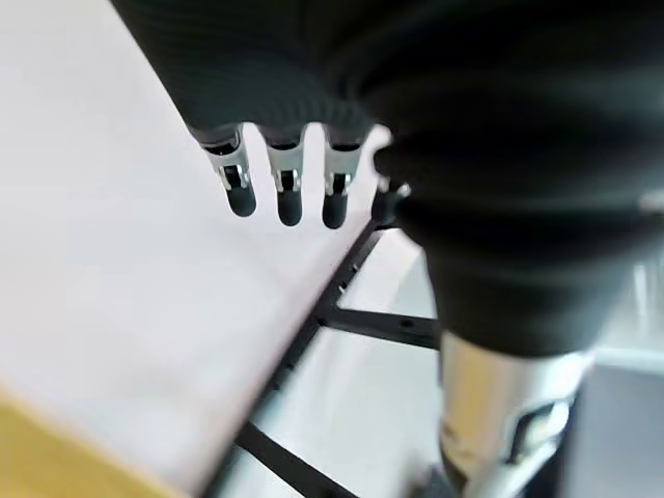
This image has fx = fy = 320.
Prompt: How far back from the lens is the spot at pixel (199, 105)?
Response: around 8.2 cm

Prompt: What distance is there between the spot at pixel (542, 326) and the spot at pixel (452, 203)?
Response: around 3.1 cm

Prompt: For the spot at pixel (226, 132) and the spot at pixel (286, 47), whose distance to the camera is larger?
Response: the spot at pixel (226, 132)

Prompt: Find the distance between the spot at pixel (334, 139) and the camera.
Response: around 10.9 cm

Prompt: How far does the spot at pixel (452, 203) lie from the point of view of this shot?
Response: around 6.1 cm

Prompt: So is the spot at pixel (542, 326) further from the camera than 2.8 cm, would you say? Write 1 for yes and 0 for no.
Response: 1

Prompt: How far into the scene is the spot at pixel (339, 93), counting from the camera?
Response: around 7.1 cm

